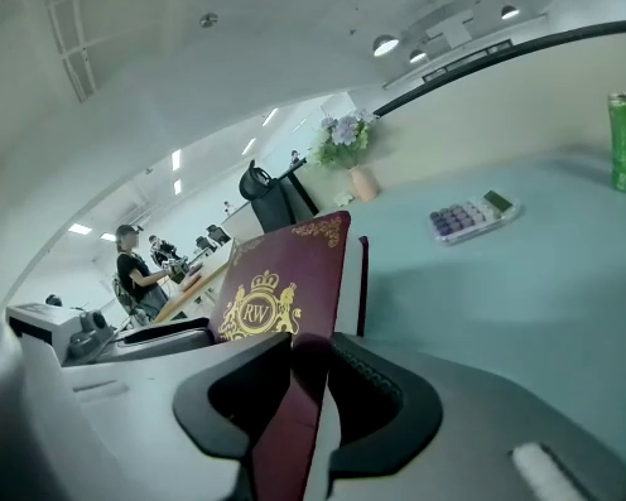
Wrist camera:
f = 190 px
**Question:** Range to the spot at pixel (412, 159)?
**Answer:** Approx. 51.6 centimetres.

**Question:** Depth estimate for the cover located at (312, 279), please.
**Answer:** Approx. 11.9 centimetres.

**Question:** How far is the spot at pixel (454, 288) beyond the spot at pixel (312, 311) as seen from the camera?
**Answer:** Approx. 10.4 centimetres.

